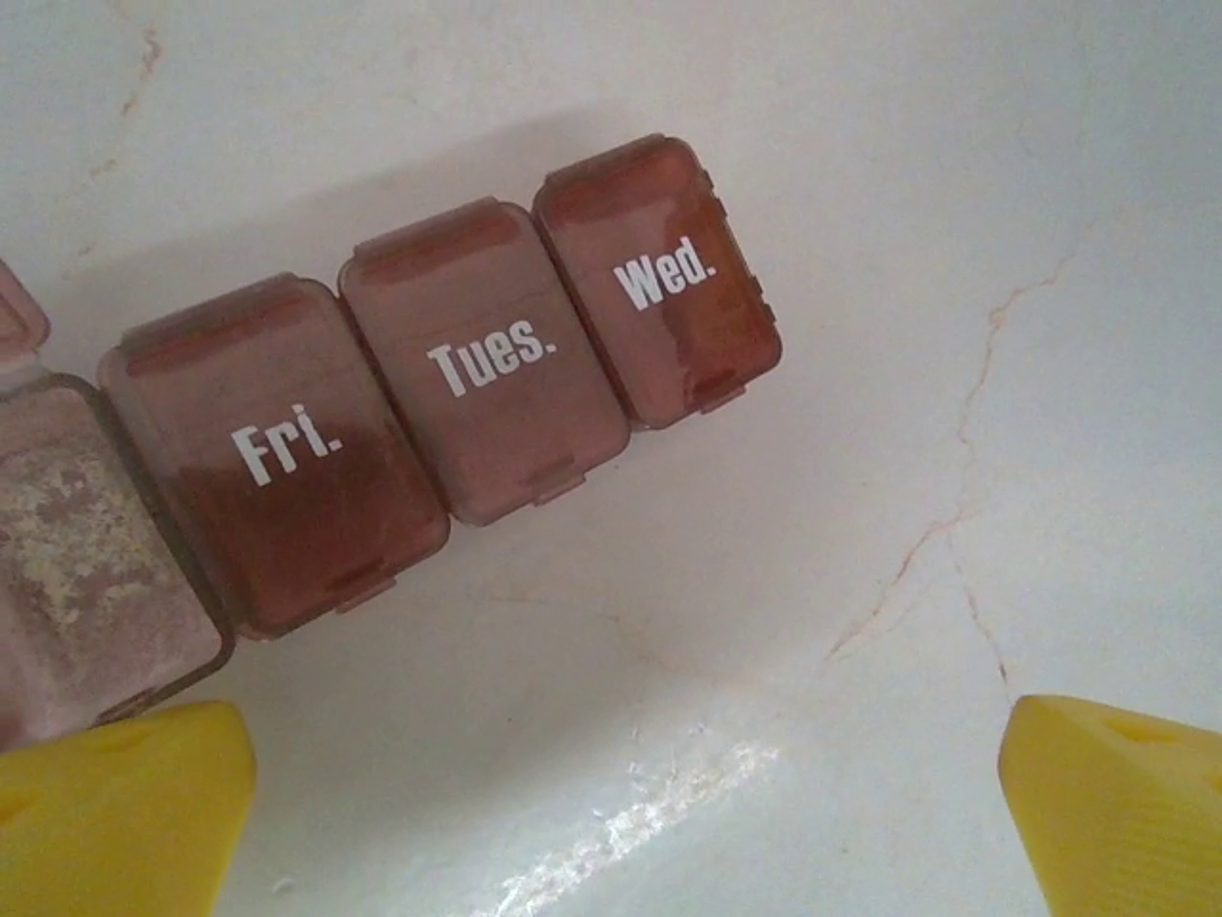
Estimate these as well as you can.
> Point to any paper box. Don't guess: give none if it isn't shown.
none
> What is the real-world size of the container seen at <440, 411> at its longest, in cm? A rough figure will do. Don't guess: give none if it isn't shown.
~4 cm
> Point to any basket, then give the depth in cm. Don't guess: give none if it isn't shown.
none
